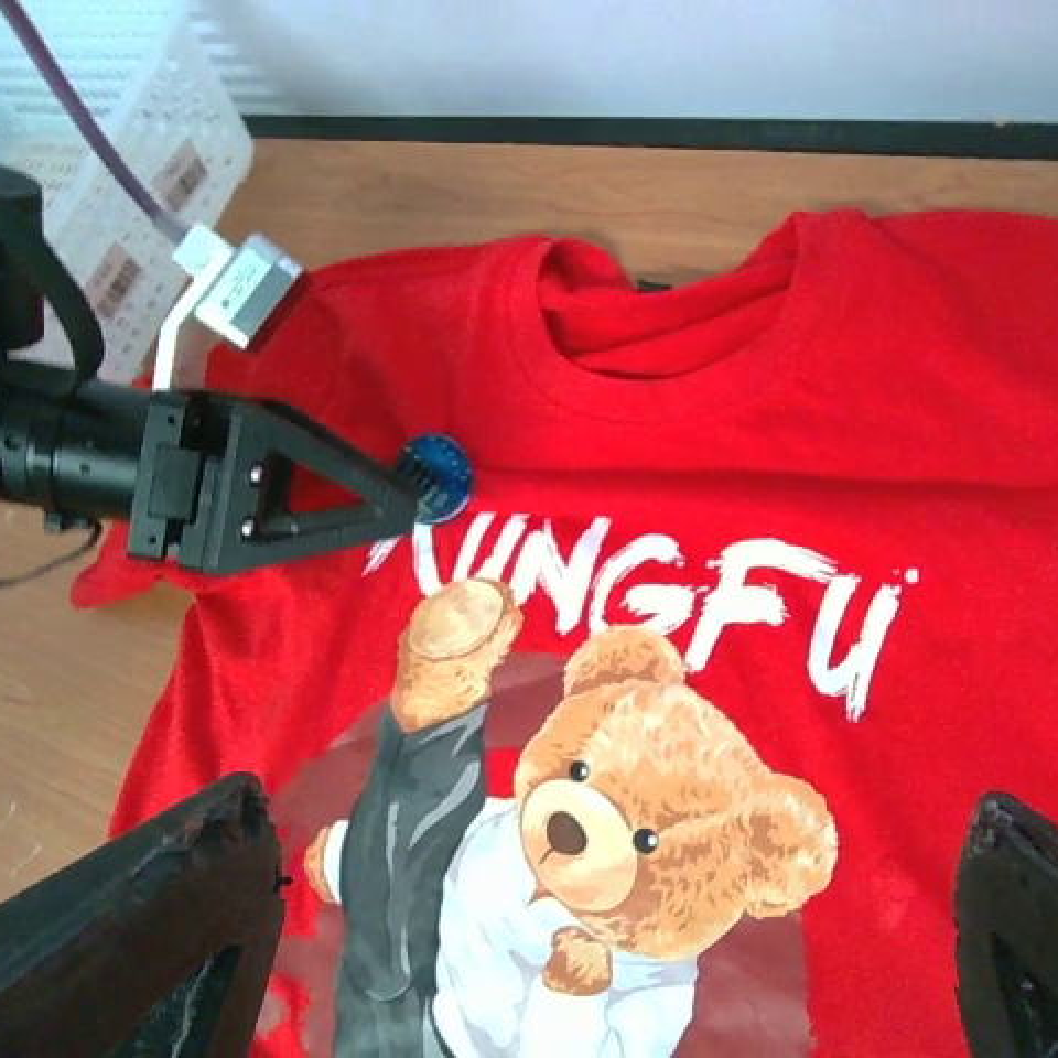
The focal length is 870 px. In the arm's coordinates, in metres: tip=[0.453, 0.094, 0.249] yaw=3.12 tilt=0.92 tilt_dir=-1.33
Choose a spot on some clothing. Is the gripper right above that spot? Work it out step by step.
Clothing: pixel (948, 483)
Where the gripper would land: (844, 863)
Gap right in the picture ≈ 0.053 m
Gap up in the picture ≈ 0.134 m
Picture right, in the arm's axes = (cos(yaw), sin(yaw)) = (cos(3.12), sin(3.12)) = (-1.000, 0.022)
Picture up, in the arm's axes = (-sin(yaw), cos(yaw)) = (-0.022, -1.000)
Move = gap right * picture right + gap up * picture up = 0.053 * (-1.000, 0.022) + 0.134 * (-0.022, -1.000) = (-0.056, -0.133) m
New position = tip + move = (0.453, 0.094) + (-0.056, -0.133) = (0.397, -0.039) m
Length of the move = sqrt((-0.056)^2 + (-0.133)^2) = 0.144 m
Lined up (within 0.02 m)? 0.144 >= 0.02, so no
